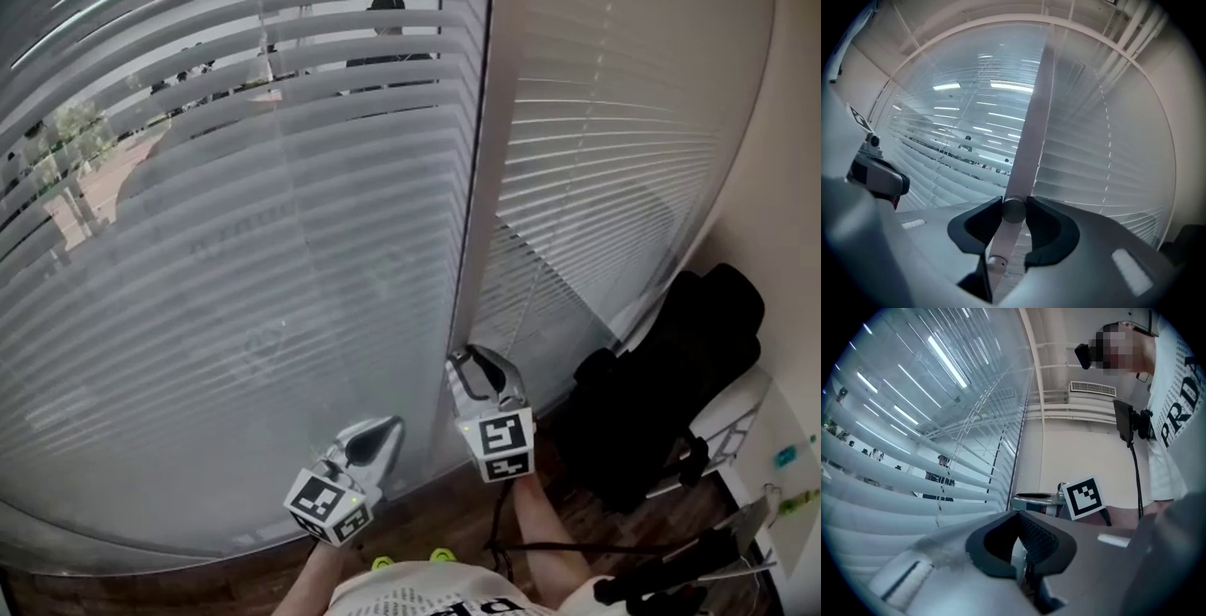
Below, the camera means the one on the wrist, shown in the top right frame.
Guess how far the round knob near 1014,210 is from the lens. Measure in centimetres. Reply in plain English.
The range from the camera to the round knob near 1014,210 is 9.5 cm.
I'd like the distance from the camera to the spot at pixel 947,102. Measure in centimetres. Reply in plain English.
The distance between the lens and the spot at pixel 947,102 is 22.0 cm.
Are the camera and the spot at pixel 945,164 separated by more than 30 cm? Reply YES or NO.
NO.
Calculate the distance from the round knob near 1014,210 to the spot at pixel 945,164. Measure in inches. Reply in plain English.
The direct distance between the round knob near 1014,210 and the spot at pixel 945,164 works out to 6.7 in.
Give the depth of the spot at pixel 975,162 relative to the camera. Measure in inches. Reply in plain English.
The spot at pixel 975,162 appears at a camera distance of 6.6 in.
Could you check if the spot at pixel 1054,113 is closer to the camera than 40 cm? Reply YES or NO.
YES.
